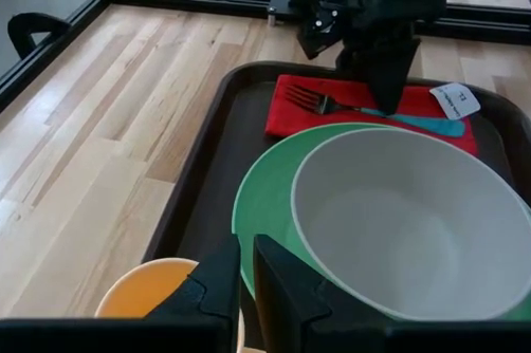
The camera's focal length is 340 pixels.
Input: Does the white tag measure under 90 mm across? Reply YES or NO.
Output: YES
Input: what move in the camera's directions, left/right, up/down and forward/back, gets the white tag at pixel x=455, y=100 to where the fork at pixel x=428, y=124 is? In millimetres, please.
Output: Left 34 mm / down 28 mm / back 3 mm
